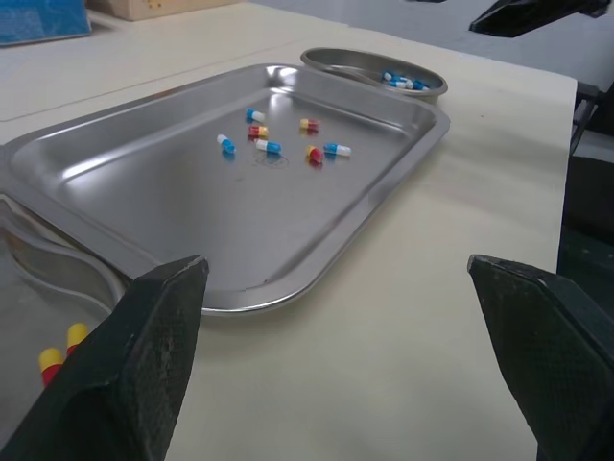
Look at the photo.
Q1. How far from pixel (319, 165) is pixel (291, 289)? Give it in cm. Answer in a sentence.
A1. The actual distance between pixel (291, 289) and pixel (319, 165) is close to 15.6 centimeters.

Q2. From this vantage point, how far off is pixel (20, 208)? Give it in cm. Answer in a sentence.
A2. Seen from the camera, pixel (20, 208) lies at a depth of 18.6 centimeters.

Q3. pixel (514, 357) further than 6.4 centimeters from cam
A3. Yes

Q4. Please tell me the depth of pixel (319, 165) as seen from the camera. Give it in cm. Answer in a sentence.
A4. The camera is separated from pixel (319, 165) by 28.9 centimeters.

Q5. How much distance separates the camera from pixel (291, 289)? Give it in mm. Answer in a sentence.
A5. Pixel (291, 289) is at a depth of 152 millimeters.

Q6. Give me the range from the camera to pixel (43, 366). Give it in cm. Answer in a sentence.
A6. The distance between the lens and pixel (43, 366) is 12.6 centimeters.

